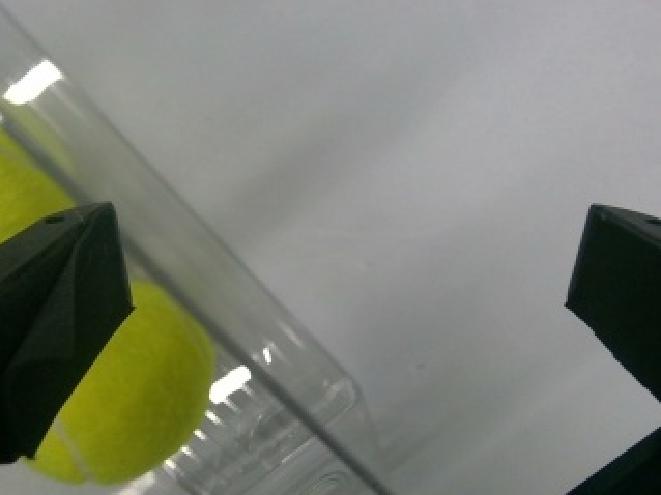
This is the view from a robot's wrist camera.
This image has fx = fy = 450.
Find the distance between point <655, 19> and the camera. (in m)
Depth: 0.178 m.
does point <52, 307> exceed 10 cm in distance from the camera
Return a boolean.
false
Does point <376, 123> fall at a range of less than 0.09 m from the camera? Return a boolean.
false
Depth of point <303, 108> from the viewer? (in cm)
The camera is 17.2 cm from point <303, 108>.
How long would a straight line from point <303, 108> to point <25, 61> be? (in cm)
Roughly 10.0 cm.
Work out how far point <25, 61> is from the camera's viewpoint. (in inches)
Depth: 6.2 in.
